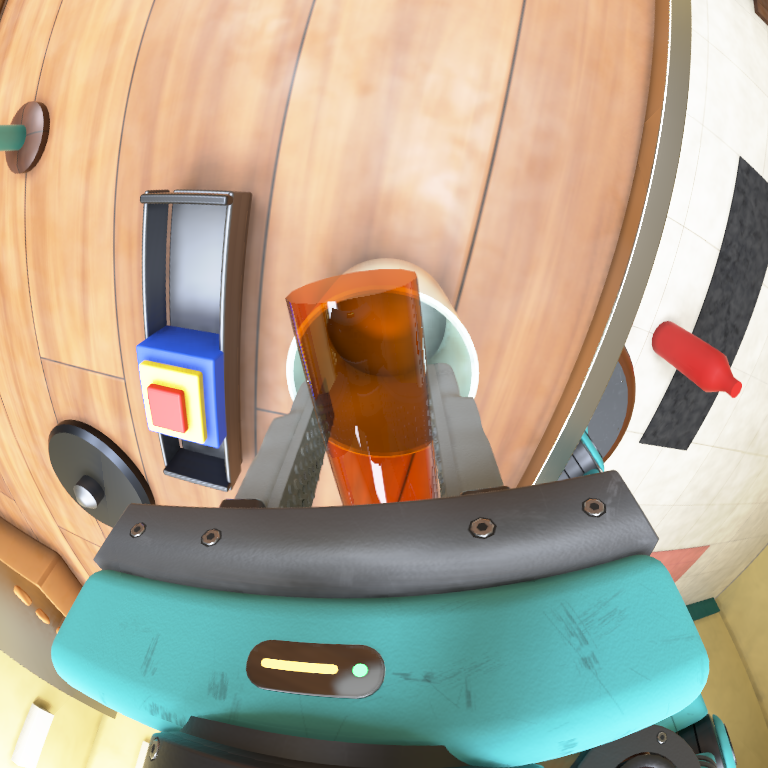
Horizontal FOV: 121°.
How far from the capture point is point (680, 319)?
1125mm

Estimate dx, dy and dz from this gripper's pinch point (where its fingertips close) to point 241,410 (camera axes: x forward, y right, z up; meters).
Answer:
(0.123, -0.111, -0.018)

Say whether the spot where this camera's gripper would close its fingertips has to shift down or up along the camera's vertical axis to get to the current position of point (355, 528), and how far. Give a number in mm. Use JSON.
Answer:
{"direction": "down", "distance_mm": 22}

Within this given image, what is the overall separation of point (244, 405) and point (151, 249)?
139 millimetres

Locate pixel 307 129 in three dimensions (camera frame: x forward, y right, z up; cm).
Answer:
(18.1, -4.6, 15.4)

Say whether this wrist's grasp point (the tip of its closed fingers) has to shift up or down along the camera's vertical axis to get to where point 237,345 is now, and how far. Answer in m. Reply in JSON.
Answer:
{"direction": "up", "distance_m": 0.029}

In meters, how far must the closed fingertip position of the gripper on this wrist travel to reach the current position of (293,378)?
0.040

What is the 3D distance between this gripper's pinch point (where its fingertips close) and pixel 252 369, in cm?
14.3

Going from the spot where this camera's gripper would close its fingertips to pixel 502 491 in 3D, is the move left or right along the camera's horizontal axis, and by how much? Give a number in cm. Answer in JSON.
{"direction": "right", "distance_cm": 2.4}

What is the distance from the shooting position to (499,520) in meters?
0.057

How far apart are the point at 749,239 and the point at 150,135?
1.943m

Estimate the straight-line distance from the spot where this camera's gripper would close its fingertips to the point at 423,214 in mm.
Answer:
122

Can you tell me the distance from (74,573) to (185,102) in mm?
838

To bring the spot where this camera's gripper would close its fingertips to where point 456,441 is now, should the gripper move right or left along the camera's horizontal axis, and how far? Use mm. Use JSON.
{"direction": "right", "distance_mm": 22}

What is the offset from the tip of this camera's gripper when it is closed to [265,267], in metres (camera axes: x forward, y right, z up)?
(0.070, -0.076, 0.080)

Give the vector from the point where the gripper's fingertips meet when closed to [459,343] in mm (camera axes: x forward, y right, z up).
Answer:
(32, 41, 24)

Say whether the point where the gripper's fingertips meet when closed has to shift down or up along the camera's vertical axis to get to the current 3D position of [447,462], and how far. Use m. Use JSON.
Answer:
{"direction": "down", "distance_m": 0.017}

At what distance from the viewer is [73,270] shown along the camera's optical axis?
21.8 cm

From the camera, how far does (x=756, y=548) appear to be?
2.096 m

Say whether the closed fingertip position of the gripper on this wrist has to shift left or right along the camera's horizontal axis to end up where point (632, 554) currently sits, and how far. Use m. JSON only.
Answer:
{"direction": "right", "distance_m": 0.043}
